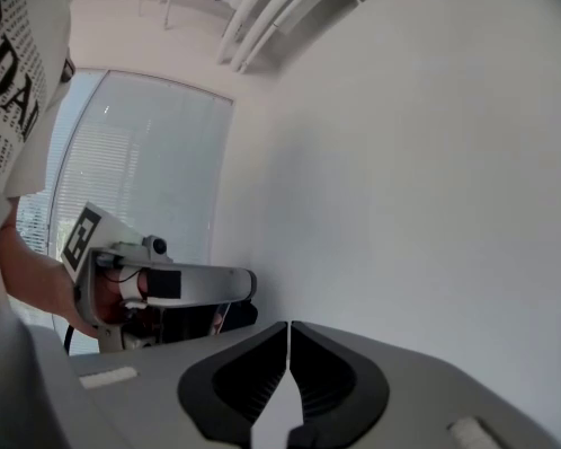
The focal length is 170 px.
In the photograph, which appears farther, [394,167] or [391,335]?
[394,167]

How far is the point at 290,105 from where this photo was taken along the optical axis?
3.585ft

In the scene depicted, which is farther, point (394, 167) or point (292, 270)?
point (292, 270)

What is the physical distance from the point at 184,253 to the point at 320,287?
0.922 metres

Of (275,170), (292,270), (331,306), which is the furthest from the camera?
(275,170)

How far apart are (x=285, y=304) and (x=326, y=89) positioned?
118.5 centimetres

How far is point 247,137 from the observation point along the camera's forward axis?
1.353 m

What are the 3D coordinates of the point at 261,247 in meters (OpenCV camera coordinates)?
(-0.125, 0.154, 1.128)

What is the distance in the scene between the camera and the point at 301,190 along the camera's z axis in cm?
86.5

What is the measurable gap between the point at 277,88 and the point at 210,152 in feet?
2.761

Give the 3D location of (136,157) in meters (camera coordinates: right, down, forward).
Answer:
(-0.955, -0.464, 0.921)

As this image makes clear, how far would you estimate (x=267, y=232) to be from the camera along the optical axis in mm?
1091

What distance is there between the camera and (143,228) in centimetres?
93.4

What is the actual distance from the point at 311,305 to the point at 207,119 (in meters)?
1.473

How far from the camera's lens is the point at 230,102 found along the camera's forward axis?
50.81 inches

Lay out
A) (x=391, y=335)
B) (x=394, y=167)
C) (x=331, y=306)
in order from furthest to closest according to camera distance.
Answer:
(x=331, y=306), (x=394, y=167), (x=391, y=335)

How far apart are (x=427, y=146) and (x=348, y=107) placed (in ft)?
1.361

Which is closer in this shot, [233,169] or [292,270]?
[292,270]

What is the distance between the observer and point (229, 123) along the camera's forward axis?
1282 millimetres

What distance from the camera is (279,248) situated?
956 mm

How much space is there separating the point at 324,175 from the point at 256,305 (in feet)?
3.046

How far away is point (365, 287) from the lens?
49.8 cm

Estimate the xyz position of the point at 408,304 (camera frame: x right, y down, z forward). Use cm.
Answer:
(35.4, 21.5, 37.0)
